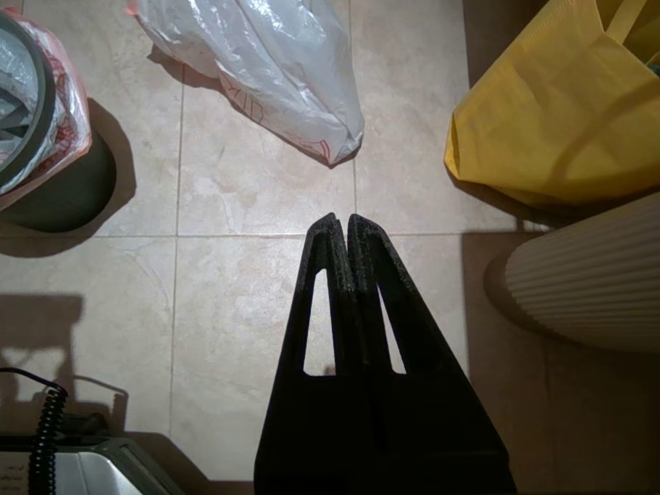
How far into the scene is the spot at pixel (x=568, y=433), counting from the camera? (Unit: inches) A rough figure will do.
~30 inches
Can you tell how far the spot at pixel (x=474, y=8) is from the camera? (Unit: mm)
~880 millimeters
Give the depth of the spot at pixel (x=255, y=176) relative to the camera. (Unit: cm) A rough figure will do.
~80 centimeters
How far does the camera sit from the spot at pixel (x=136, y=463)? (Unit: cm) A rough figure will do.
~52 centimeters
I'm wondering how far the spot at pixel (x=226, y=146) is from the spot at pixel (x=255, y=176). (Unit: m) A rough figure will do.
~0.08 meters
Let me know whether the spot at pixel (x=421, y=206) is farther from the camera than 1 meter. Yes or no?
No
